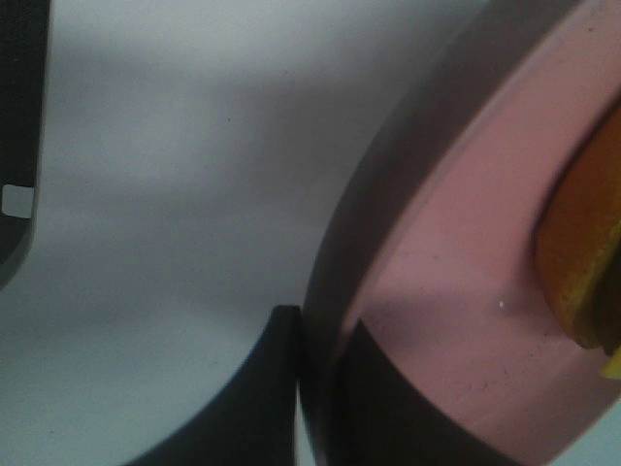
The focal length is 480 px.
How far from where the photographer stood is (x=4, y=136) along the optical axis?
0.170 m

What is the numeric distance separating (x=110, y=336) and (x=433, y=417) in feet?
0.633

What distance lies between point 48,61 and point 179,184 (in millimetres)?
66

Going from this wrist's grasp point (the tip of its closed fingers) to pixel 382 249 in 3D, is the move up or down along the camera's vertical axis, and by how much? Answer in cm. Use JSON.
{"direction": "up", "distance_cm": 2.6}

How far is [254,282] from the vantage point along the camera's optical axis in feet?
0.828

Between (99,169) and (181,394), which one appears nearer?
(99,169)

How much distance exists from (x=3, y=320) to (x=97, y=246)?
4.8cm

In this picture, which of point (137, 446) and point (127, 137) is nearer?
point (127, 137)

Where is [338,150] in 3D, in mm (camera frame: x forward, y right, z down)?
(238, 14, -31)

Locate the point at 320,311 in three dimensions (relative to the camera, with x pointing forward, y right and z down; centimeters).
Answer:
(9.1, 0.2, 1.8)

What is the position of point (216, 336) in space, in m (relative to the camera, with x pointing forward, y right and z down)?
(0.258, -0.050, 0.065)

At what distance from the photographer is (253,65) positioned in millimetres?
198

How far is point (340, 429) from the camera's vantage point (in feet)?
0.286

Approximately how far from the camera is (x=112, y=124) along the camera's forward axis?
0.602 feet

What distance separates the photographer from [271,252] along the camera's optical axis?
24.8 centimetres

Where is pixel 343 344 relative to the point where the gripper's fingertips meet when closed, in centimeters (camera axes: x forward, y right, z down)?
(-2.8, 0.6, -0.6)

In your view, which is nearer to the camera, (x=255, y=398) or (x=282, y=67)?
(x=255, y=398)

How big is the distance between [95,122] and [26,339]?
0.329 feet

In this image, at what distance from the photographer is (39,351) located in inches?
8.42

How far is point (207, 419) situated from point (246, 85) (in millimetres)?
154

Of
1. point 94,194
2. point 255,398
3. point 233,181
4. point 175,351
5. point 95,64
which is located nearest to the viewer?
point 255,398

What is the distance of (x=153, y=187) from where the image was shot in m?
0.203

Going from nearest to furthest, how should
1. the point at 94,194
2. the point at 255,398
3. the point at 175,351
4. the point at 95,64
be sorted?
the point at 255,398 → the point at 95,64 → the point at 94,194 → the point at 175,351

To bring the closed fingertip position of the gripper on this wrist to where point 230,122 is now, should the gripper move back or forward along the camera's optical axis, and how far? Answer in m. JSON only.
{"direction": "forward", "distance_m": 0.084}

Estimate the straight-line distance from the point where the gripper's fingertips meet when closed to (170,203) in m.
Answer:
0.114

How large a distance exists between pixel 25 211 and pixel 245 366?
0.140 meters

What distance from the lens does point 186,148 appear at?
0.201m
